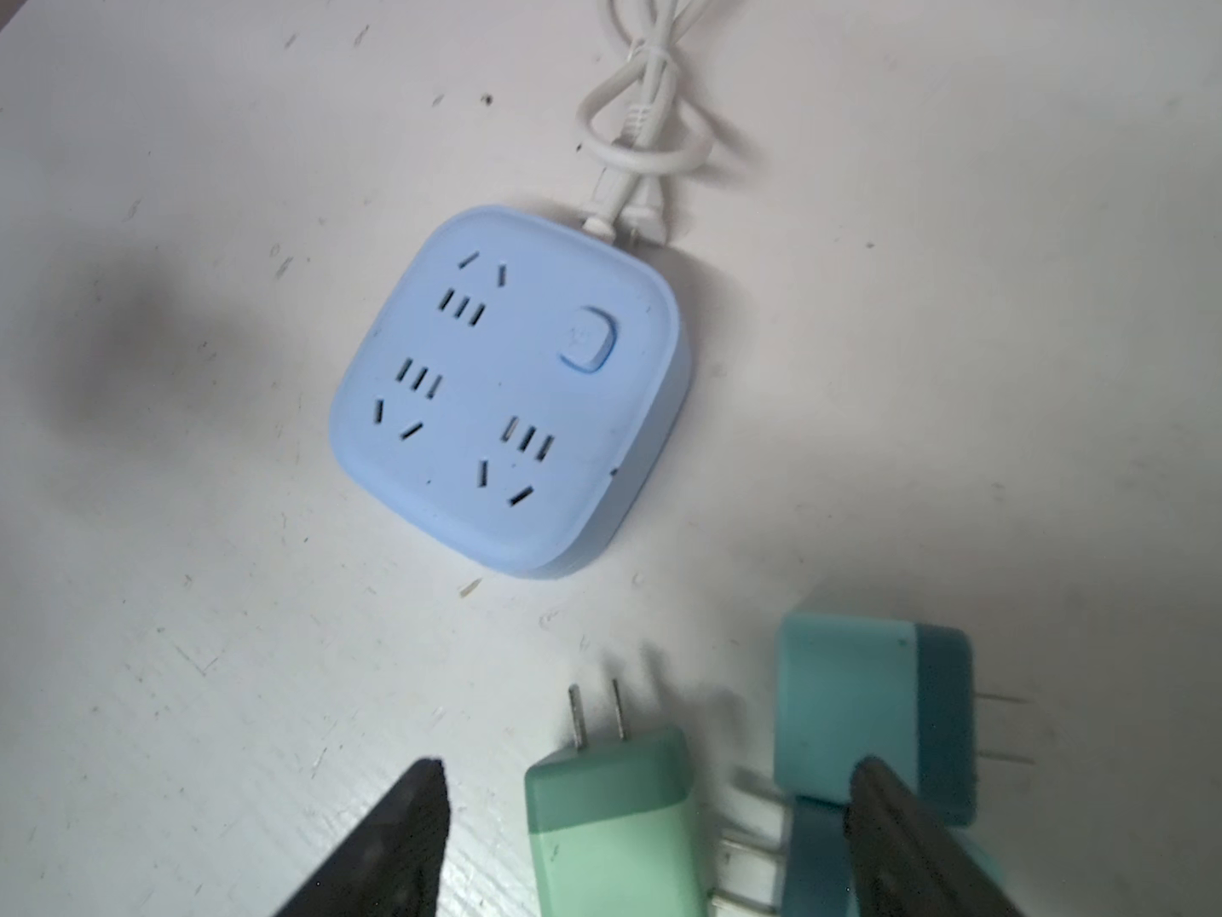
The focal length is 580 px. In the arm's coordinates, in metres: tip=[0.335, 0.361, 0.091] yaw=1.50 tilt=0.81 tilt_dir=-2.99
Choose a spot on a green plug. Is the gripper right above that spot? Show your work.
Green plug: pixel (608, 798)
Spot straight below the gripper: (700, 733)
Error right in the image: about -0.019 m
Error up in the image: about -0.012 m
Image right, in the arm's axes = (cos(yaw), sin(yaw)) = (cos(1.50), sin(1.50)) = (0.071, 0.997)
Image up, in the arm's axes = (-sin(yaw), cos(yaw)) = (-0.997, 0.071)
Move = error right * image right + error up * image up = -0.019 * (0.071, 0.997) + (-0.012) * (-0.997, 0.071) = (0.011, -0.020) m
Goal = tip + move = (0.335, 0.361) + (0.011, -0.020) = (0.346, 0.341) m
Length of the move = sqrt(0.011^2 + (-0.020)^2) = 0.023 m
Lined up (within 0.02 m)? 0.023 >= 0.02, so no
